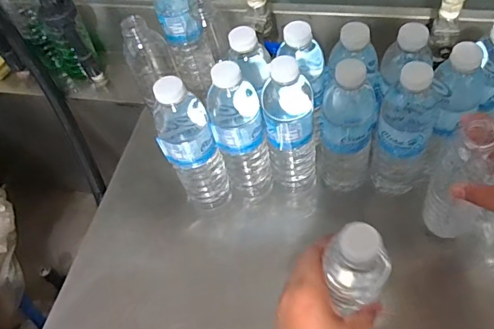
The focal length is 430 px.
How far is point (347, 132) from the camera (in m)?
0.49
